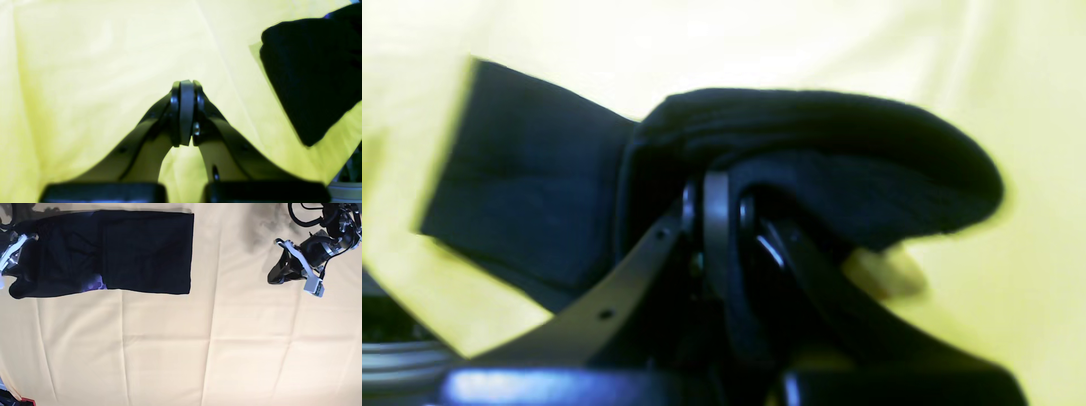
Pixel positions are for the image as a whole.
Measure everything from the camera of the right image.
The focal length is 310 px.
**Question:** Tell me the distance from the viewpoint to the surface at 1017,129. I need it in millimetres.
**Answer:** around 246 mm

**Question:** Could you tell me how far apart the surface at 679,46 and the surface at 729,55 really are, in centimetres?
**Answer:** around 5.1 cm

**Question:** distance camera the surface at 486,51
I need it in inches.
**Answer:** around 13.1 in

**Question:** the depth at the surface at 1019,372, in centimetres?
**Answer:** around 20.7 cm

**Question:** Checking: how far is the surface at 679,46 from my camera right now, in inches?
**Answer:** around 12.0 in

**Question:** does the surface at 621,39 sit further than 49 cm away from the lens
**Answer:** no

